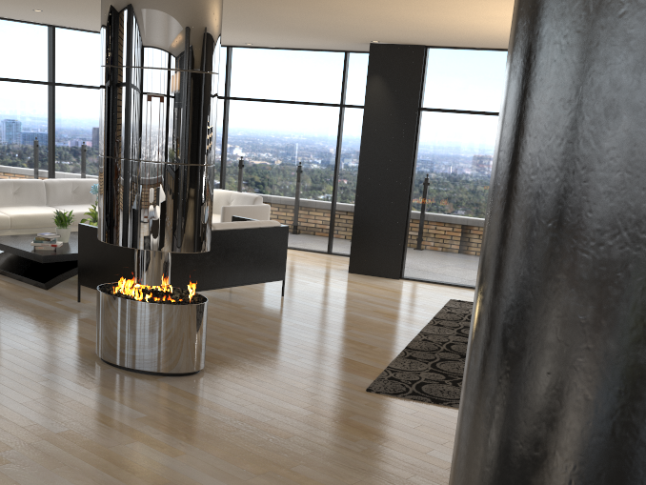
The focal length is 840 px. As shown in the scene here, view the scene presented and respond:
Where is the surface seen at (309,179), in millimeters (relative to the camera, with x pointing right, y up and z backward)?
(-201, 871, -12045)

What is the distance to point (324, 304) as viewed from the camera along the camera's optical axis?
8.69 m

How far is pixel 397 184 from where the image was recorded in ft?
33.9

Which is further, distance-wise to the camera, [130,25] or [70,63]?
[70,63]

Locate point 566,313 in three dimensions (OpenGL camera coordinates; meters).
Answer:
(0.28, -0.08, -0.97)

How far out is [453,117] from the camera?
10.2m

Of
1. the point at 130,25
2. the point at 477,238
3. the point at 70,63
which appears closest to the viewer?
the point at 130,25

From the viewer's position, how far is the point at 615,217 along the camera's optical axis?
93cm

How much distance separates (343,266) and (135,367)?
553cm

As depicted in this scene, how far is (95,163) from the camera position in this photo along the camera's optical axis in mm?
11633

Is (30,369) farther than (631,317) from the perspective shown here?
Yes

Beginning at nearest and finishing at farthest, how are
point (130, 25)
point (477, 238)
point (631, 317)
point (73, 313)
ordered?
point (631, 317), point (130, 25), point (73, 313), point (477, 238)

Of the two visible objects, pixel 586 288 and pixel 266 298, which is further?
pixel 266 298

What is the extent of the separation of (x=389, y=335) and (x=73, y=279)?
3.53m

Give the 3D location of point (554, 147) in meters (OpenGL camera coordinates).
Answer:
(0.26, 0.10, -0.98)

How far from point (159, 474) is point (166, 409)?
0.99m

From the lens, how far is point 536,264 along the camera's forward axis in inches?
39.4

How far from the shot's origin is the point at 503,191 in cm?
107

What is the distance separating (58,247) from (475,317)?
795cm

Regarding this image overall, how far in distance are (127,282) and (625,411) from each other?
5351 mm

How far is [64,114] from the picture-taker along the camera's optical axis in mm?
11157

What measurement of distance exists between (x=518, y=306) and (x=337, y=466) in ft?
12.1

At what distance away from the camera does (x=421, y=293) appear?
9675 mm
